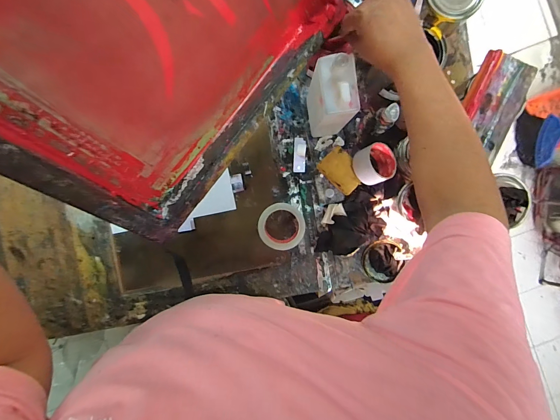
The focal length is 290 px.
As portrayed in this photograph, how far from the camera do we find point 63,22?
0.267 meters

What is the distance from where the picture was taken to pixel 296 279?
2.287 feet

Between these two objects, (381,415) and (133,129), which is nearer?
(381,415)

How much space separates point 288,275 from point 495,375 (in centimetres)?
51.3

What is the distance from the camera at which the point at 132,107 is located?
35.0cm

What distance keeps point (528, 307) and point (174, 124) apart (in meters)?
2.159

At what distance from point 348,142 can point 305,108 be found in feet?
0.425

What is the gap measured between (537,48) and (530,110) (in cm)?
34.5

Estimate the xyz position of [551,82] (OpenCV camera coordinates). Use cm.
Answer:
(144.6, -67.9, 152.7)

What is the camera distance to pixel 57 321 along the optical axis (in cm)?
68.1

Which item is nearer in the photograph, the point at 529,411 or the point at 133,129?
the point at 529,411

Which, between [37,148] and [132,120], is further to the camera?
[132,120]

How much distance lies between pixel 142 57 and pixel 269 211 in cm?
38.5

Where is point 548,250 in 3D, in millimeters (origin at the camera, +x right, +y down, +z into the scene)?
(1473, 222, 1575)

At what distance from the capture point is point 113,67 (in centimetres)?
31.5

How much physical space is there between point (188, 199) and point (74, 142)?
156 millimetres

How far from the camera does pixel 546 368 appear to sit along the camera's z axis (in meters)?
1.716

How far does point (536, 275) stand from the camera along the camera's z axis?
1.591 meters

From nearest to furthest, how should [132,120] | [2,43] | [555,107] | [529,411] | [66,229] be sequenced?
[529,411], [2,43], [132,120], [66,229], [555,107]

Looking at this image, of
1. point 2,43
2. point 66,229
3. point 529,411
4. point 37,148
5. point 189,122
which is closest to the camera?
point 529,411

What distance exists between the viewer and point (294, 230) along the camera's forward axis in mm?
690

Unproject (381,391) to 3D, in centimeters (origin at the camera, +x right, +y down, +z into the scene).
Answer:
(7.6, 13.7, 21.6)

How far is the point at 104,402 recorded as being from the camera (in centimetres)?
25.9
